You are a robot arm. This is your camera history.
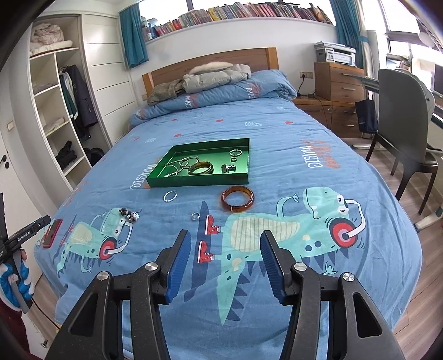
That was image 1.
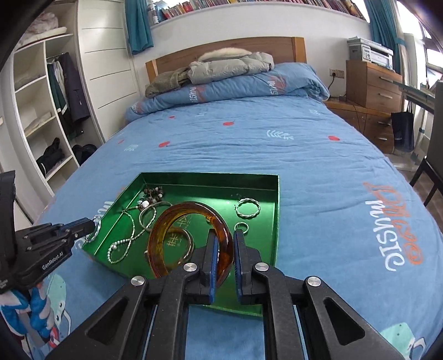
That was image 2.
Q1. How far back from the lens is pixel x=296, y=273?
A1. 7.0 inches

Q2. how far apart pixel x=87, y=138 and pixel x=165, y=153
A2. 54.7 inches

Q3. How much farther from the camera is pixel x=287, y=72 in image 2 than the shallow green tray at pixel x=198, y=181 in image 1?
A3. 18.5 inches

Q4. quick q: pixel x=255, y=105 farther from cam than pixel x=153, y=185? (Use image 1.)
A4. Yes

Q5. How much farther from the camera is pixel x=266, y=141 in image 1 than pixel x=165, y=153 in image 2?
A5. 4.5 inches

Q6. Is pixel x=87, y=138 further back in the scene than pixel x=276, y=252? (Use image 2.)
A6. Yes

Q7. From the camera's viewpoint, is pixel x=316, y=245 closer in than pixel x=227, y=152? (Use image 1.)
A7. Yes

